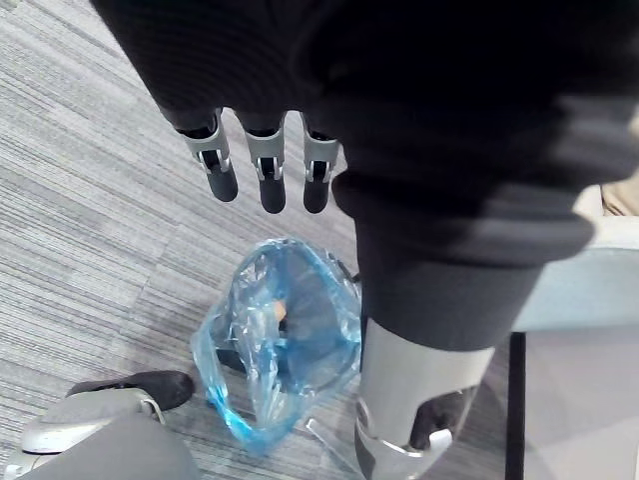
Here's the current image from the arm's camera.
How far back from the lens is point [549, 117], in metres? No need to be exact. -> 0.04 metres
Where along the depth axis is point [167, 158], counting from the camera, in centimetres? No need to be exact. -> 64 centimetres
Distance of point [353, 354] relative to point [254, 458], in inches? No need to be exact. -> 13 inches
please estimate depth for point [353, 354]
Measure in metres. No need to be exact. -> 0.45 metres
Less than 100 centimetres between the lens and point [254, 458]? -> Yep
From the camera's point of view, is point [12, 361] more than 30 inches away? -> Nope
